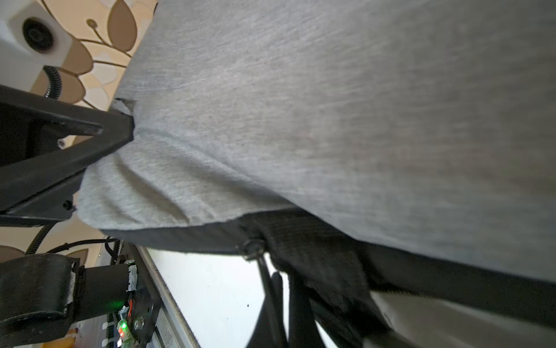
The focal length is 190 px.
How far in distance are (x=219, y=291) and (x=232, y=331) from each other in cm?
3.5

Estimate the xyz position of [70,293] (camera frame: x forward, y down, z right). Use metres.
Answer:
(0.259, 0.150, -0.277)

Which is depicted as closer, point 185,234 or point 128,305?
point 185,234

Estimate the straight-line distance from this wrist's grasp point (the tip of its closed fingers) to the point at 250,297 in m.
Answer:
0.095

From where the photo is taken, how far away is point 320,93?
0.064 meters

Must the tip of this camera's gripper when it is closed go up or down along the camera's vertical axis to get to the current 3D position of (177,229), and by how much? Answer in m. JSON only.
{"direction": "up", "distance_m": 0.027}

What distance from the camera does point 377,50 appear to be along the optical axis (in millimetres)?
61

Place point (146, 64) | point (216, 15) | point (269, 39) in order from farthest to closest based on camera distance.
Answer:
point (146, 64) → point (216, 15) → point (269, 39)

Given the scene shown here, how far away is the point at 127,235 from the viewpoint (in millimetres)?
98

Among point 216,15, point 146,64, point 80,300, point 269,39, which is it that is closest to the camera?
point 269,39

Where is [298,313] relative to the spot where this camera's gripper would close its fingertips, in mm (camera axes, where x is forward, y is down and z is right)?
(-27, -5, 6)

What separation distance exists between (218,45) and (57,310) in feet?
1.178

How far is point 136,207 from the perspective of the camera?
93mm

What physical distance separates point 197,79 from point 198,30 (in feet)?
0.120

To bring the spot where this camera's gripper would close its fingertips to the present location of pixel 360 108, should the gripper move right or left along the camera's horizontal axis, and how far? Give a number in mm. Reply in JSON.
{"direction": "right", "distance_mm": 24}

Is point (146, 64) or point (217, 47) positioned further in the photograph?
point (146, 64)

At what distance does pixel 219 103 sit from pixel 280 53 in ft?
0.105

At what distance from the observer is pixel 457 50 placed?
5.0 centimetres

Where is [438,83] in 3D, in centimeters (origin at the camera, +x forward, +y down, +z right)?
(5.2, -2.2, 4.3)

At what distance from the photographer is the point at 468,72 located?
4.8 cm

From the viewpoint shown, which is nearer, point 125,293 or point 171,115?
point 171,115

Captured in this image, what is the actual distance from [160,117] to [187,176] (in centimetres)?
4.3

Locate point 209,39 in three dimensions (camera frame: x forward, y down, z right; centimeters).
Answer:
(10.8, -6.9, -3.8)

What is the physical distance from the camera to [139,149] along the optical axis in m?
0.111

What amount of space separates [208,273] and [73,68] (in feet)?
1.926

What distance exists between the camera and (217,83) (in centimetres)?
9.2

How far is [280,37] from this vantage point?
8.0cm
